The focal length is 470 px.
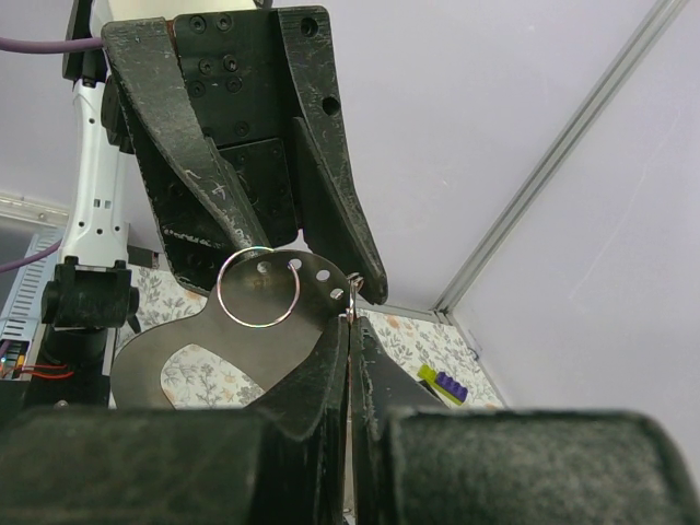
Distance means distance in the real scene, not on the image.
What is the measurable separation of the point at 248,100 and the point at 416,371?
744 millimetres

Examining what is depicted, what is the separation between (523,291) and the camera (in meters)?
0.970

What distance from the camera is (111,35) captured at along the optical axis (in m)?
0.160

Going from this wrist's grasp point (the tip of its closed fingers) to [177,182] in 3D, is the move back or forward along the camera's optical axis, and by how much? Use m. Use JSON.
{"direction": "forward", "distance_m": 0.034}

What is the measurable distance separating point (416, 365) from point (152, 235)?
0.530 metres

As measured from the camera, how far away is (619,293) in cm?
79.2

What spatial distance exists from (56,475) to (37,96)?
0.803m

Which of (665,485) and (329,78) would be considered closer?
(665,485)

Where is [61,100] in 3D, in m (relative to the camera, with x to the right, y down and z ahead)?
(-0.414, -0.233, 0.678)

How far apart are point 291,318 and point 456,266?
980mm

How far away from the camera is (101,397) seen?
0.541 metres

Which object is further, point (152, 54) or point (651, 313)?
point (651, 313)

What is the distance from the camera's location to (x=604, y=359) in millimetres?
792

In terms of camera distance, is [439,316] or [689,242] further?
[439,316]

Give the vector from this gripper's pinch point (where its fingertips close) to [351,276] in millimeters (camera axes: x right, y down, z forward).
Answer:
(1, -15, 13)

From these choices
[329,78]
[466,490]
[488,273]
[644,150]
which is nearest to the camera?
[466,490]

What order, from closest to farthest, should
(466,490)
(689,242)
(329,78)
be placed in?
(466,490) < (329,78) < (689,242)

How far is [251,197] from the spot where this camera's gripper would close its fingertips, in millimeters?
85

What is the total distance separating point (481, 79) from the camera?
0.826 meters

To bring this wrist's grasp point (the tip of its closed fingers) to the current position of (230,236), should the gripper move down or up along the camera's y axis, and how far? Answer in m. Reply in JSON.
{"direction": "up", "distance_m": 0.028}

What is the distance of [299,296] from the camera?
0.147m

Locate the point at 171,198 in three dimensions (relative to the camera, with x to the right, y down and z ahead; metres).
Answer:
(-0.070, -0.025, 0.184)

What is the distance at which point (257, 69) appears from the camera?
0.191 m

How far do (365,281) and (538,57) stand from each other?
2.710 feet

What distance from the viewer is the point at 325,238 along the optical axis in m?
0.188

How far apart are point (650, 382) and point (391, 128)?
0.588 meters

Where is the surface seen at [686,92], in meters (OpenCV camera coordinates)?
(0.546, -0.276, 0.760)
